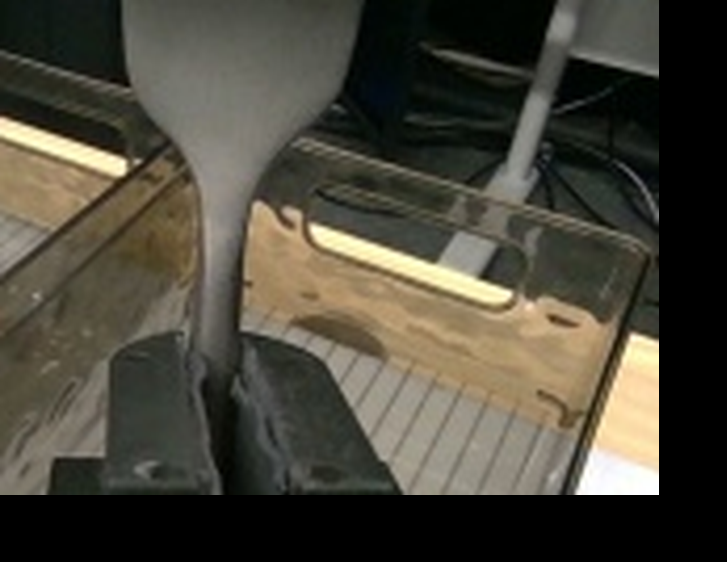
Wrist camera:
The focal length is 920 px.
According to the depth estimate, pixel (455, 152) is 176.5 cm from the camera.
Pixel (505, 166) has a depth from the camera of 171.5 cm.
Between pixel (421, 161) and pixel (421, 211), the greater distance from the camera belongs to pixel (421, 161).
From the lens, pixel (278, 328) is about 38.0 cm away.
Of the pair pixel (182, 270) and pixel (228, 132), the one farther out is pixel (182, 270).
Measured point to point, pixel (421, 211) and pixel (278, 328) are 7.6 cm apart.
